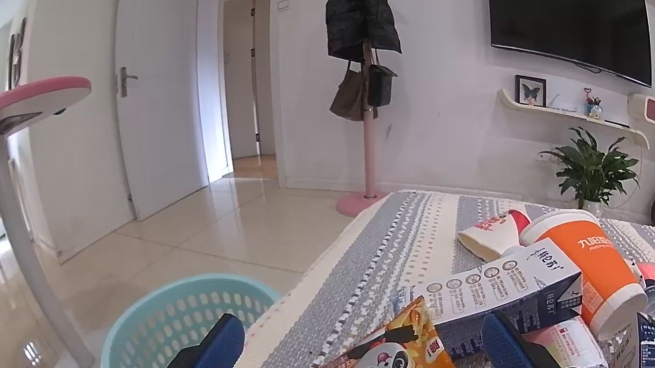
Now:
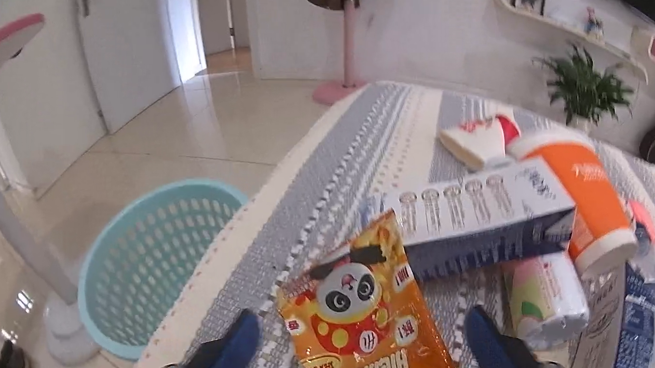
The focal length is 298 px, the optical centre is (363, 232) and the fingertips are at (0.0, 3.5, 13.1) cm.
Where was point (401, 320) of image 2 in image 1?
out of view
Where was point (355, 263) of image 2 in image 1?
[389, 342]
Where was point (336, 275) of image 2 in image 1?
[372, 354]
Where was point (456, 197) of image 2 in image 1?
[476, 282]
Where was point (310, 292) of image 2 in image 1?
out of view
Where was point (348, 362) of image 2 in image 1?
out of view
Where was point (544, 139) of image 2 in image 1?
[551, 222]
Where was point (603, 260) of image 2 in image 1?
[615, 317]
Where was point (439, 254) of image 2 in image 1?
[464, 333]
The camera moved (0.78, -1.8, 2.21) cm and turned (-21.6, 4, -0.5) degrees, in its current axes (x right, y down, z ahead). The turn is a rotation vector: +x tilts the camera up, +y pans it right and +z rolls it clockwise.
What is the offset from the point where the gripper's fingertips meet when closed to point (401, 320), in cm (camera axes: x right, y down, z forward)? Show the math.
Same point in image 1: out of view, so can't triangulate
Depth by eye: about 13.5 cm
Right of the camera = (x - centre x) * depth / focal length = (401 - 363) * 13.5 / 298 = 1.7 cm
Down from the camera = (y - centre y) * depth / focal length = (320 - 232) * 13.5 / 298 = 4.0 cm
From the fingertips = (right, down, depth) - fingertips = (1.7, 4.0, 13.5) - (0.0, 3.5, 13.1) = (1.7, 0.5, 0.4) cm
Would the fingertips close on that exact spot? yes
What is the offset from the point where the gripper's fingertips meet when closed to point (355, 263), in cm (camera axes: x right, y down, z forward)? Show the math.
Same point in image 1: (389, 342)
Lens distortion: too large to triangulate
Depth by eye: about 16.4 cm
Right of the camera = (x - centre x) * depth / focal length = (355 - 363) * 16.4 / 298 = -0.4 cm
Down from the camera = (y - centre y) * depth / focal length = (263 - 232) * 16.4 / 298 = 1.7 cm
From the fingertips = (right, down, depth) - fingertips = (-0.4, 1.7, 16.4) - (0.0, 3.5, 13.1) = (-0.4, -1.8, 3.3) cm
Would the fingertips close on that exact spot? no
